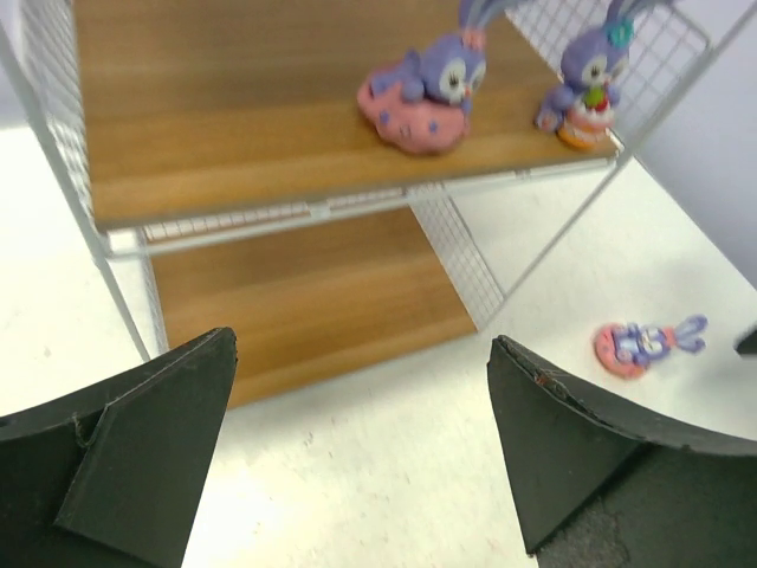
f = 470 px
Q1. Which arrow key, left or right, moves a cursor on this image from the paler purple figurine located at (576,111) toward the purple bunny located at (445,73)?
A1. Left

Q2. In the camera image, which one lacks the other on its right side: the purple bunny or the paler purple figurine?
A2. The paler purple figurine

